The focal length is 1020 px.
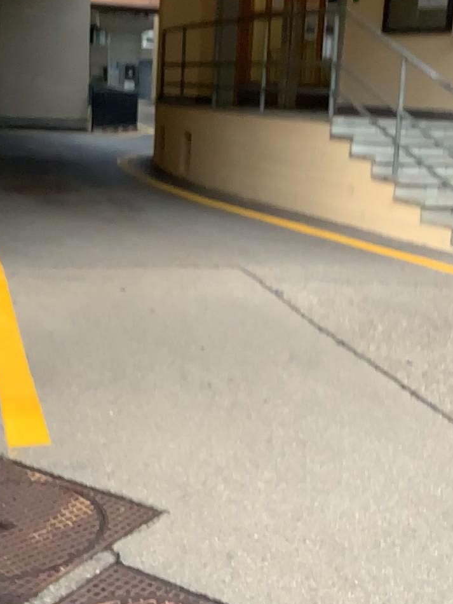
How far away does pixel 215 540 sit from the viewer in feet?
10.1

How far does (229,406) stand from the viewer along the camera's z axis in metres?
4.14

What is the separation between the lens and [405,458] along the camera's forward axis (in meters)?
3.75

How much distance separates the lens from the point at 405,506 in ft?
11.0

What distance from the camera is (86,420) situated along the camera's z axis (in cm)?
392

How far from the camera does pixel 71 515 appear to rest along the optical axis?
10.4ft

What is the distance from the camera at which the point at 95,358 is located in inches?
181

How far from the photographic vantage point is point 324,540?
3.12 meters
